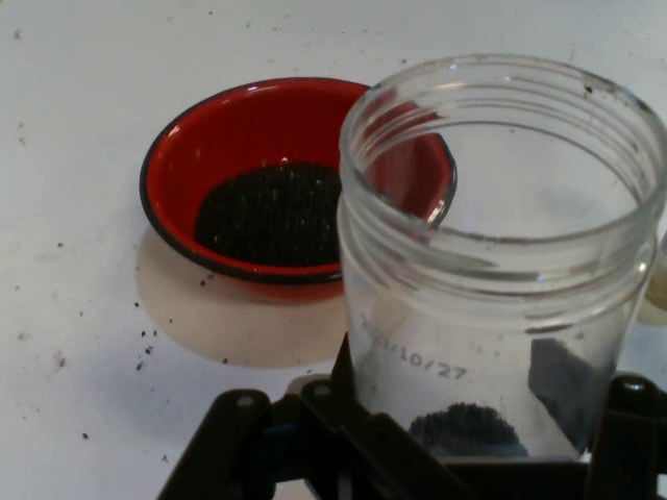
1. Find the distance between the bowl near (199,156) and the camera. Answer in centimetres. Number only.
35.3
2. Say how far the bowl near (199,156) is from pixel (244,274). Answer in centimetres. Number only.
11.4
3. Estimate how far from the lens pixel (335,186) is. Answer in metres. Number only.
0.381
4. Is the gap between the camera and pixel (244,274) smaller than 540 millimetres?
yes
